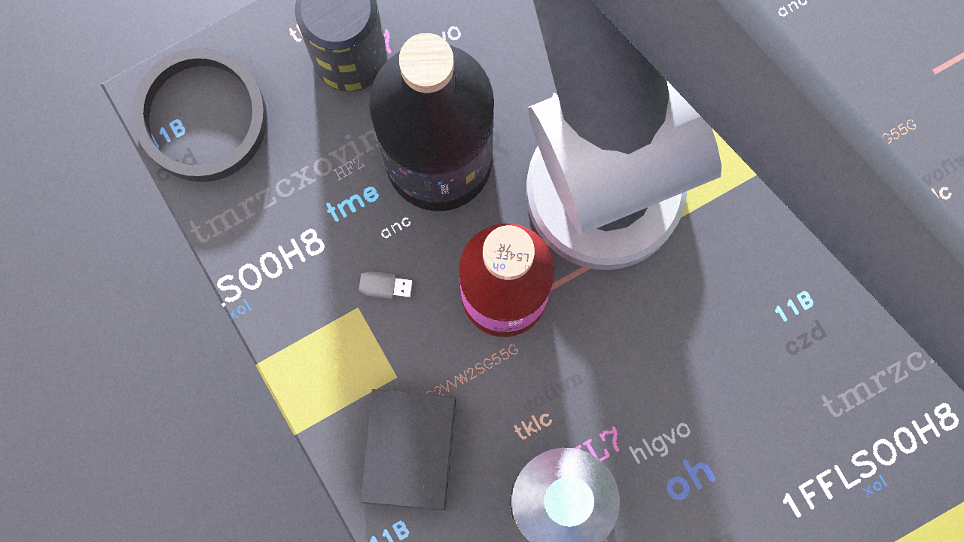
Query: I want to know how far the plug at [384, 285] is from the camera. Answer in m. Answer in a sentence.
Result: The camera is 1.33 m from the plug at [384, 285].
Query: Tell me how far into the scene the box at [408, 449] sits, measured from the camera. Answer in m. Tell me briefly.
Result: Around 1.29 m.
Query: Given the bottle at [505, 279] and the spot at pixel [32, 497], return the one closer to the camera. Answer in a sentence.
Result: It looks like the bottle at [505, 279] is nearer.
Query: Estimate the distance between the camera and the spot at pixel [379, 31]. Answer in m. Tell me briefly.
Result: 1.26 m or so.
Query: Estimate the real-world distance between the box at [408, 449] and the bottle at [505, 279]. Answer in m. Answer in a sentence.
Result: I get 0.21 m.
